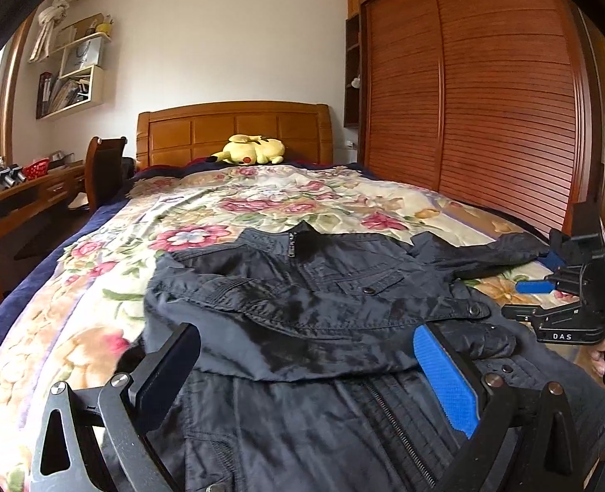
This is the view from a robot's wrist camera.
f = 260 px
- How far is the spot at (344, 238) from where the picture was taken? Round it. Tell me briefly.
- Roughly 55 cm from the viewpoint.
- Nearer to camera: the spot at (153, 399), or the spot at (126, 315)? Tell me briefly.
- The spot at (153, 399) is closest.
- How far does the camera sit from the jacket seen at (312, 308)? Round it. Tell me briefly.
- It's 33 cm away.
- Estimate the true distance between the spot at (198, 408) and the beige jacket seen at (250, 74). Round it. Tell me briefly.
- No beige jacket in view, so I can't say.
- How far is the headboard seen at (238, 128) from me, looking through this camera? Round it. Tell me briefly.
- Approximately 160 cm.
